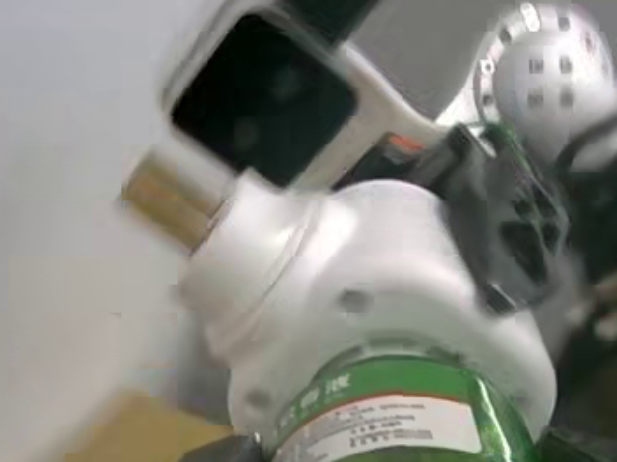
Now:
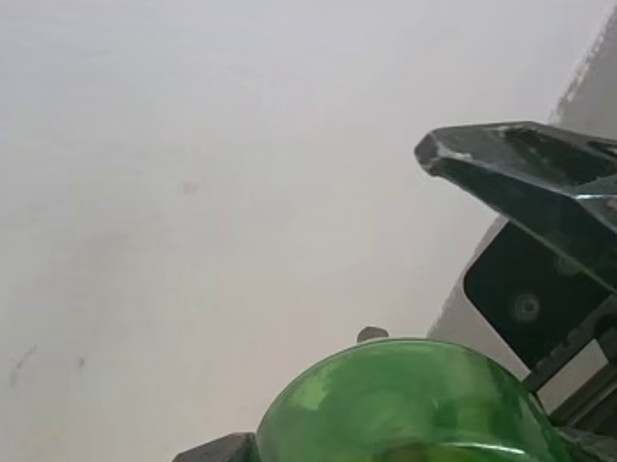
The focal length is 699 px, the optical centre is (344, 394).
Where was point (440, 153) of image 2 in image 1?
moved
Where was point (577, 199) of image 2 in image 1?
moved
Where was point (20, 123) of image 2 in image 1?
out of view
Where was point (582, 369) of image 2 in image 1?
moved
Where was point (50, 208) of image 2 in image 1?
out of view
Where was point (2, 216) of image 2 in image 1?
out of view
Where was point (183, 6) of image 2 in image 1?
out of view
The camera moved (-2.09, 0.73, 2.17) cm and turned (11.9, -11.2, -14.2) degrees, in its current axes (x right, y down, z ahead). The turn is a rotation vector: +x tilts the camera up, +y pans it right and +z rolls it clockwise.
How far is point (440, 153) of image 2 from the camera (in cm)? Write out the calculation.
In image 1: it moved, so can't triangulate
Depth ≈ 8.3 cm
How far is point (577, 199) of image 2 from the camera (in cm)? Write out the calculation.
In image 1: it moved, so can't triangulate
Depth ≈ 8.2 cm
